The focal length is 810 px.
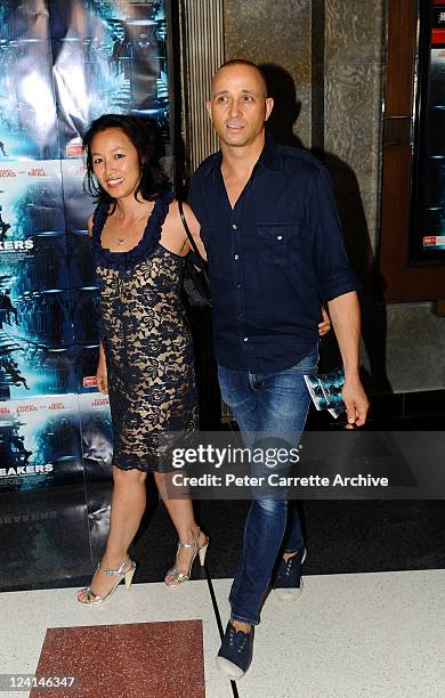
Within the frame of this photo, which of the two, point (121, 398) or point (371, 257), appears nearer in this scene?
point (121, 398)

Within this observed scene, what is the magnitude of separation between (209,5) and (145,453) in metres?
1.80

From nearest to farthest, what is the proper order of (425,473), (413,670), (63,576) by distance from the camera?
1. (413,670)
2. (63,576)
3. (425,473)

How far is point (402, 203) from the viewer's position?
10.9ft

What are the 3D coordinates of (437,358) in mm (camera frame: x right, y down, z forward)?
(1015, 46, 3809)

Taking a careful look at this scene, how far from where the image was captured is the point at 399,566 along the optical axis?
8.18 feet

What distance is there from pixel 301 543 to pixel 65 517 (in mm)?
957

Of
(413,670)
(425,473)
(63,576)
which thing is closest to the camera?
(413,670)

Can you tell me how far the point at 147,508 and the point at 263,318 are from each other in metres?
1.20

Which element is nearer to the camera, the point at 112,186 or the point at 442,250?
the point at 112,186

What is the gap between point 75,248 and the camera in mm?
2771

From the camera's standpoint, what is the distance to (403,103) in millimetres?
3211

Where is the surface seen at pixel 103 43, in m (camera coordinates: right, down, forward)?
(-0.39, -0.99, 2.62)

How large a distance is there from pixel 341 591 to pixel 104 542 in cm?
81

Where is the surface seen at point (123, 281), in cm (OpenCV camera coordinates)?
(-25, -17, 205)

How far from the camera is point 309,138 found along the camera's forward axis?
3430mm

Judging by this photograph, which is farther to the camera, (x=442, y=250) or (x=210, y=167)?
(x=442, y=250)

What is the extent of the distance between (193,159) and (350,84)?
72 centimetres

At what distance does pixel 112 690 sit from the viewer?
1.94 m

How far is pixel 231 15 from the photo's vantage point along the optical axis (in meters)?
3.22

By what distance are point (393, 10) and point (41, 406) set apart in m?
2.02

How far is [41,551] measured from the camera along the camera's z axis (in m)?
2.66

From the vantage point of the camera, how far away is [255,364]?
2006 mm
